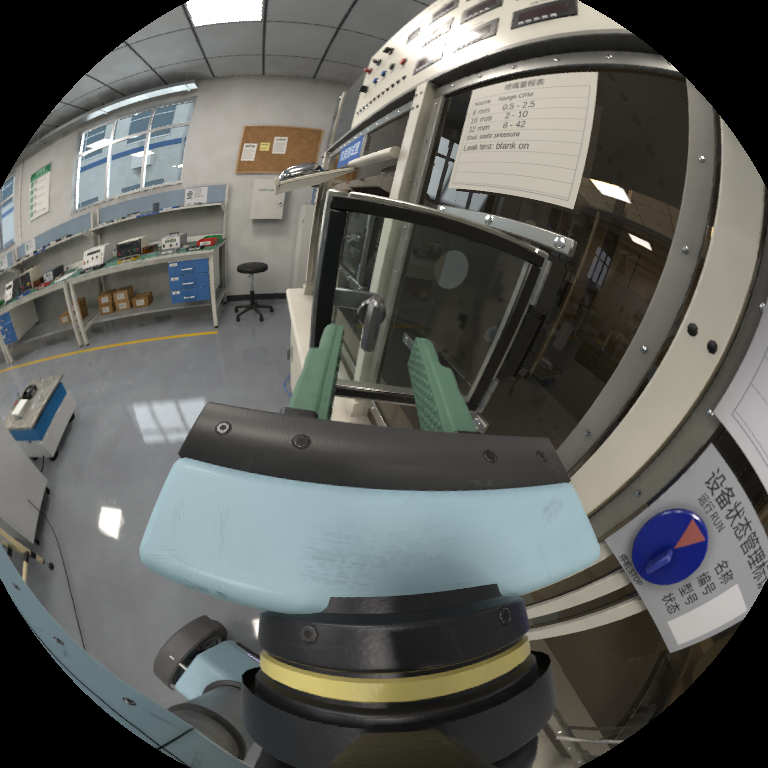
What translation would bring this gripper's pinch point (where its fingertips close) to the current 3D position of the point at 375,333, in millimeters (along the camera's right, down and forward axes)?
(-2, -11, 17)

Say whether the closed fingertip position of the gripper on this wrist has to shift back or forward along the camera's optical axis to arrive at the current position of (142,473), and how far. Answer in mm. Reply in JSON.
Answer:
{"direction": "forward", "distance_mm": 762}

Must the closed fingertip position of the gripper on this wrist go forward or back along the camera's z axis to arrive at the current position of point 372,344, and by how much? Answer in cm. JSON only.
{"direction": "forward", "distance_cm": 2.1}

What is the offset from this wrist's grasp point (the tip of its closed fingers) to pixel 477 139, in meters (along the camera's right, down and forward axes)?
(0.110, -0.256, 0.037)

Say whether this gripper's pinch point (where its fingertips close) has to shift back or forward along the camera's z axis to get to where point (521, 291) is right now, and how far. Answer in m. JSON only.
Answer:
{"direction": "forward", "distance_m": 0.024}

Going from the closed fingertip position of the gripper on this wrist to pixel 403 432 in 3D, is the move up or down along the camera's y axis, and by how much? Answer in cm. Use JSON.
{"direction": "down", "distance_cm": 3.5}

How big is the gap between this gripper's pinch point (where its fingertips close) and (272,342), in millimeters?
2265

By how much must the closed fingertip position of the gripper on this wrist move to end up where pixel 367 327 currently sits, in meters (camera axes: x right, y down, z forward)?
(-0.007, -0.014, 0.014)

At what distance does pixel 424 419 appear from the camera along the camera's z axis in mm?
112

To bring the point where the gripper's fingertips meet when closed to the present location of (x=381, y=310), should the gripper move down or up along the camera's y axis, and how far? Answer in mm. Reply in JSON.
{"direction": "up", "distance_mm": 24}

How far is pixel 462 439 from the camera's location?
0.070 m

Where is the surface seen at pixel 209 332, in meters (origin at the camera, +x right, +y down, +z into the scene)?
(-1.694, -0.500, 2.090)

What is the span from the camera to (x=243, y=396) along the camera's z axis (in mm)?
1570

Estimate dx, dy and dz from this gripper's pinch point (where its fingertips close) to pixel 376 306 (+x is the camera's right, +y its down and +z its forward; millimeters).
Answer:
(-1, -26, 5)

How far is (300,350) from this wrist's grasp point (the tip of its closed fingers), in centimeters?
68.7

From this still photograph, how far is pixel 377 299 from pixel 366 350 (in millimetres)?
36

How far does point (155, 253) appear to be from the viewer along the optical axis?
155.4cm

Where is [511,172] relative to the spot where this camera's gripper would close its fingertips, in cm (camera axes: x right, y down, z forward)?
(12.6, -18.0, 1.8)
